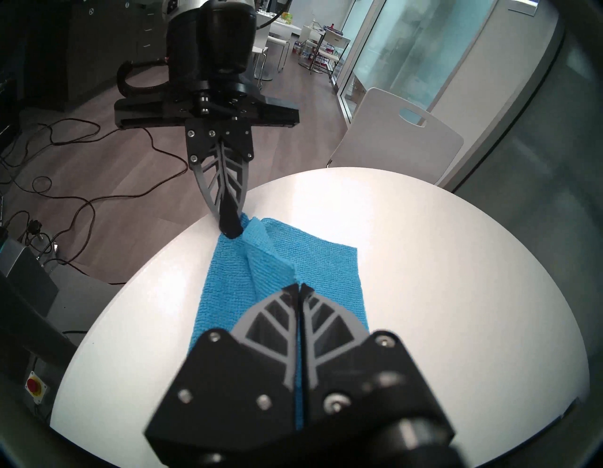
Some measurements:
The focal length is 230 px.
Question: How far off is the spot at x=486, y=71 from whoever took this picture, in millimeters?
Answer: 866 millimeters

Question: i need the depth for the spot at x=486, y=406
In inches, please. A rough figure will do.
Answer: 7 inches

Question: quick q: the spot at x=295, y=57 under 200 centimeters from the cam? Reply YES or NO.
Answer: NO

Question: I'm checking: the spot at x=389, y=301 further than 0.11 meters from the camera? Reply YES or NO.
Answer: YES

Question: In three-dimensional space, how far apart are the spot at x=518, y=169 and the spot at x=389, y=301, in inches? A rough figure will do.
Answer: 39 inches

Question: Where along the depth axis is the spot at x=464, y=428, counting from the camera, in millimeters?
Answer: 146 millimeters

